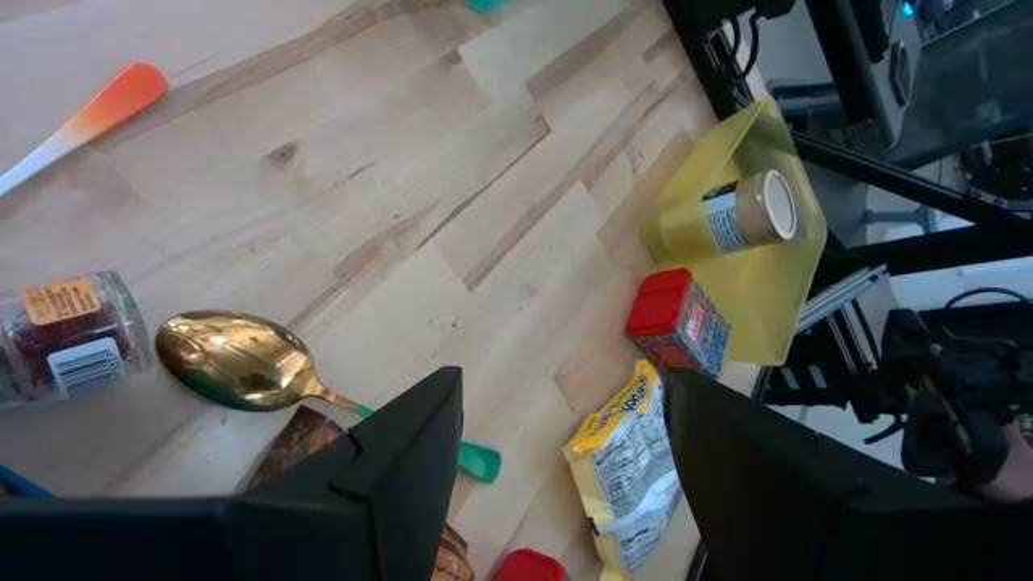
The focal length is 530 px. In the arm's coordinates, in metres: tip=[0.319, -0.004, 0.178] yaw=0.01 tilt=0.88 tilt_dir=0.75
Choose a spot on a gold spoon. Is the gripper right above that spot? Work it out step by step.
Gold spoon: at (234, 359)
Where the gripper would land: (288, 395)
Gap right in the image ≈ -0.023 m
Gap up in the image ≈ 0.015 m
Image right, in the arm's axes = (cos(yaw), sin(yaw)) = (cos(0.01), sin(0.01)) = (1.000, 0.010)
Image up, in the arm's axes = (-sin(yaw), cos(yaw)) = (-0.010, 1.000)
Move = gap right * image right + gap up * image up = -0.023 * (1.000, 0.010) + 0.015 * (-0.010, 1.000) = (-0.023, 0.015) m
New position = tip + move = (0.319, -0.004) + (-0.023, 0.015) = (0.296, 0.011) m
Length of the move = sqrt((-0.023)^2 + 0.015^2) = 0.027 m
Lined up (within 0.02 m)? 0.027 >= 0.02, so no
